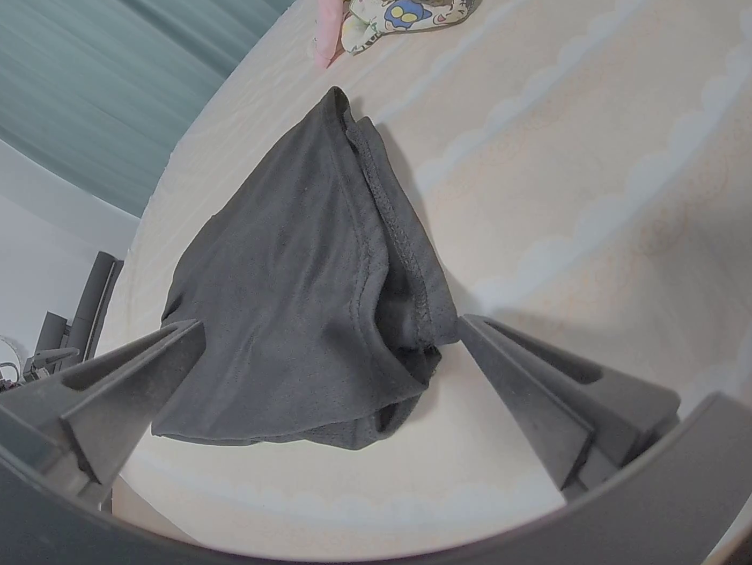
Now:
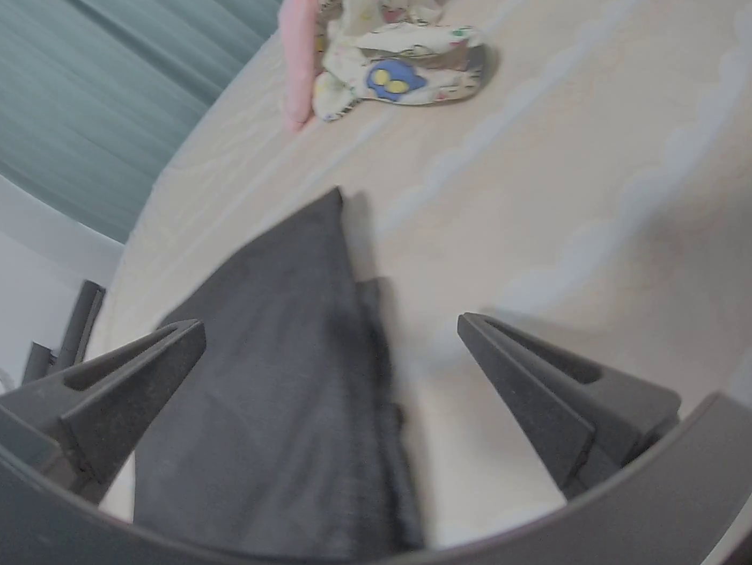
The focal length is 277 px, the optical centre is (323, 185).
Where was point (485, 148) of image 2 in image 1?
[471, 45]
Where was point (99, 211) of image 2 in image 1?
[115, 184]
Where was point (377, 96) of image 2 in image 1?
[393, 27]
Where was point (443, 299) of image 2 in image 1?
[446, 129]
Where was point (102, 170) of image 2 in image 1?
[119, 143]
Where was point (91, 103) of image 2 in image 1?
[110, 77]
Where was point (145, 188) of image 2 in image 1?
[161, 161]
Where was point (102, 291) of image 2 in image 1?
[118, 262]
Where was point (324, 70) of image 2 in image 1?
[351, 14]
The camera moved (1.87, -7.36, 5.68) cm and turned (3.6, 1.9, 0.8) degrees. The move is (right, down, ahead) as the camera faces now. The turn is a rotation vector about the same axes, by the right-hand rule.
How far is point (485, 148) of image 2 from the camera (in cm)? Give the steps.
In image 1: (471, 45)
Lens distortion: too large to triangulate
Depth by eye ≈ 12.9 cm
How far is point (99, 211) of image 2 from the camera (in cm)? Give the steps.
In image 1: (115, 184)
Lens distortion: too large to triangulate
Depth by eye ≈ 194.4 cm
